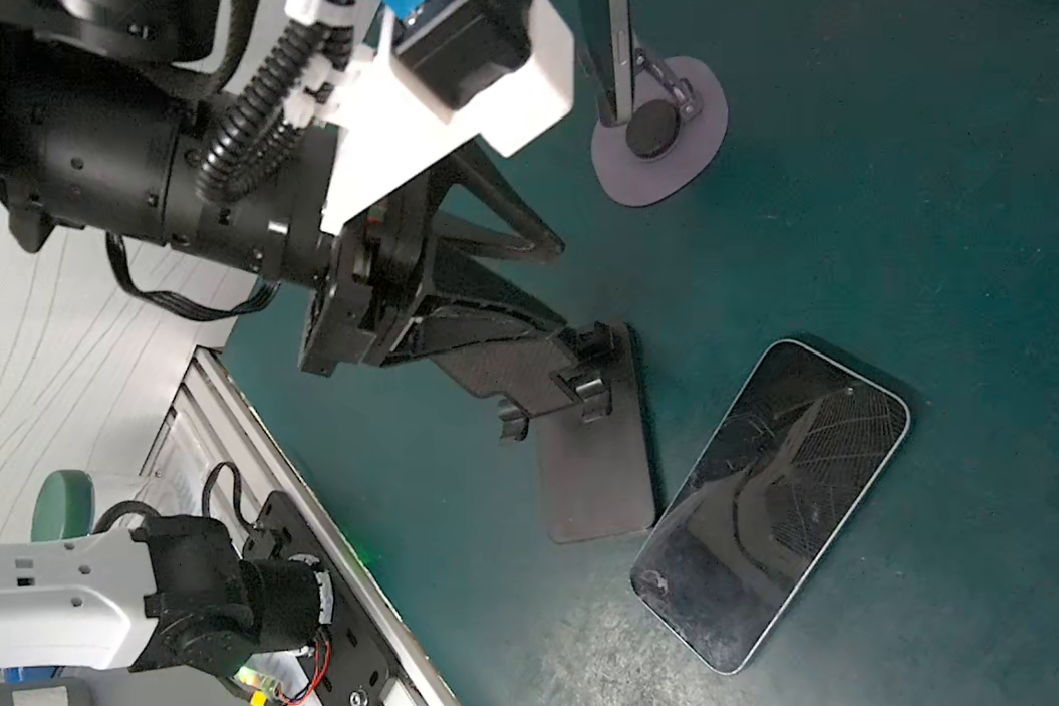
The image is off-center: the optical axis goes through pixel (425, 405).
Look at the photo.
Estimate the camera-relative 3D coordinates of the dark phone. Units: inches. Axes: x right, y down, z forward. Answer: 5.7, 1.9, 12.7
